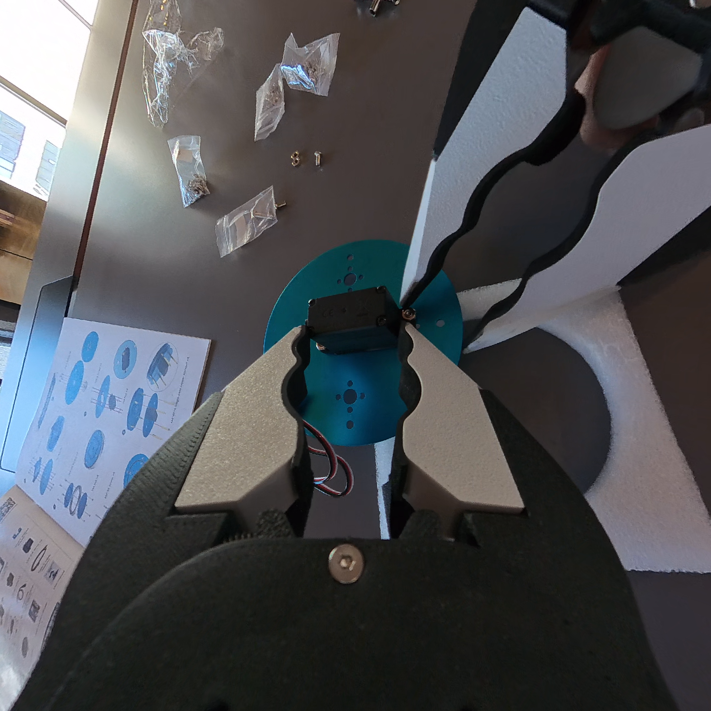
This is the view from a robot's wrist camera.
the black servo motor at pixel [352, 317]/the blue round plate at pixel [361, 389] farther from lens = blue round plate
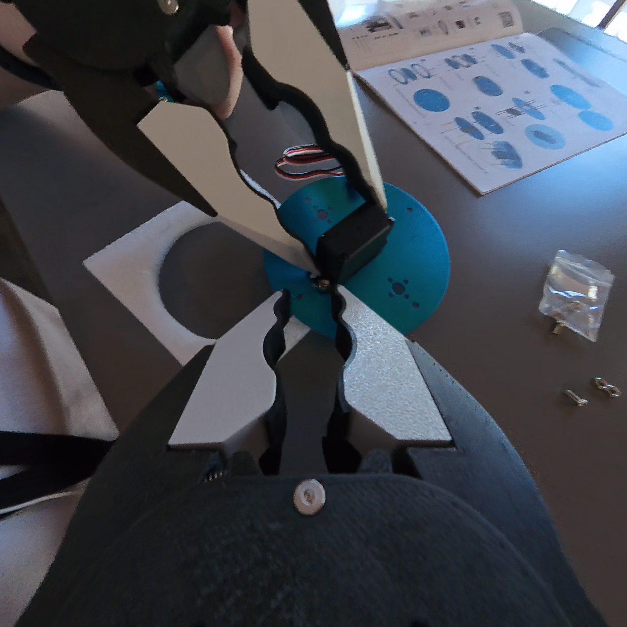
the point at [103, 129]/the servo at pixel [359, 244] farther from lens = servo at pixel [359, 244]
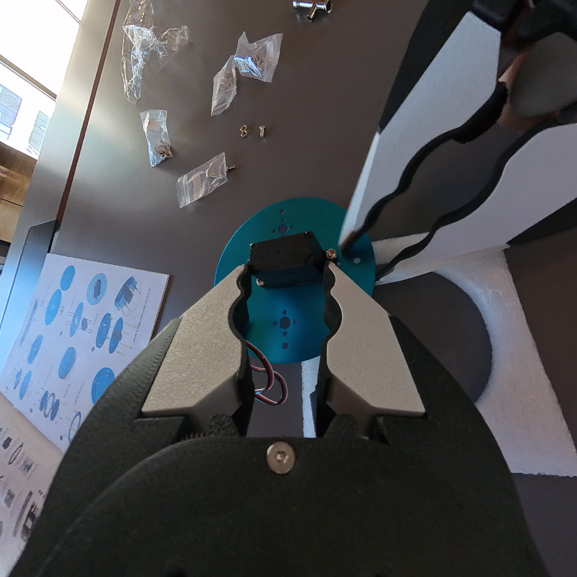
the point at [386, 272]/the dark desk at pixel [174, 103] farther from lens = dark desk at pixel [174, 103]
